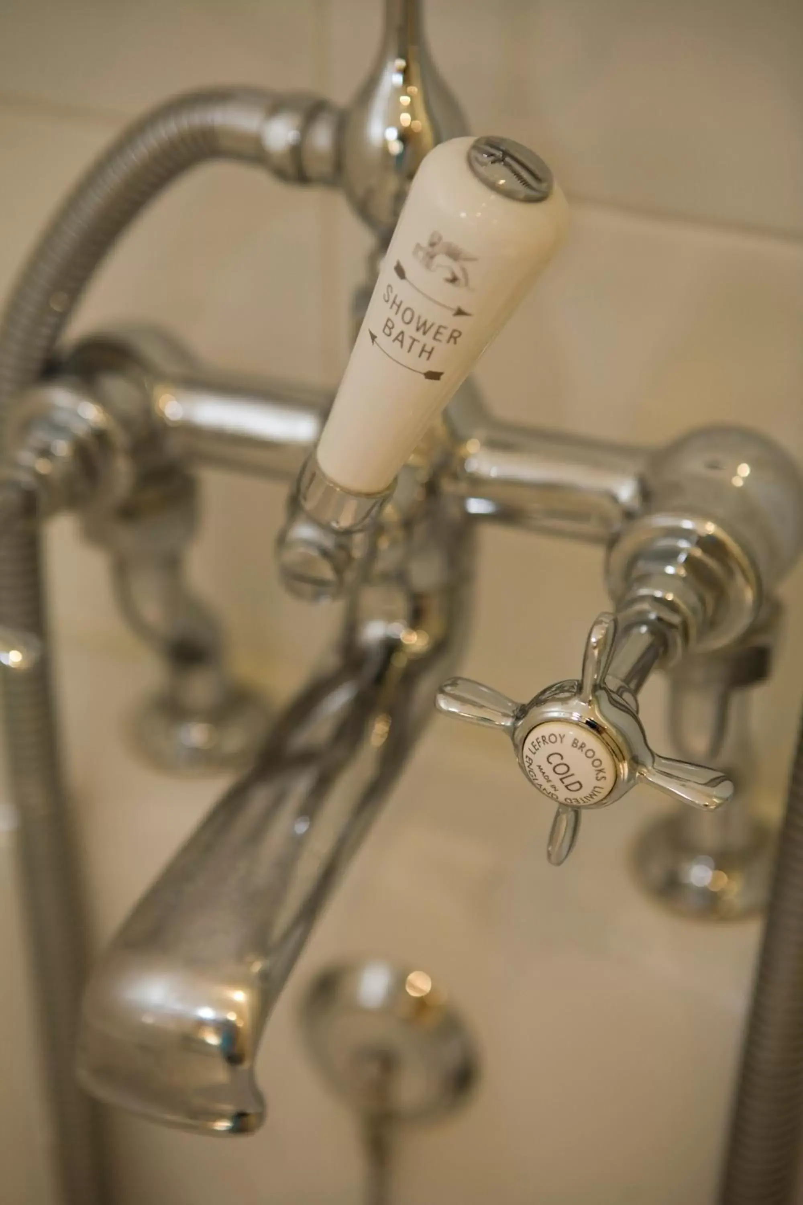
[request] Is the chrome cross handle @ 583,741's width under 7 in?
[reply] Yes
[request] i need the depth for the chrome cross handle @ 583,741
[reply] It's 441 mm away.
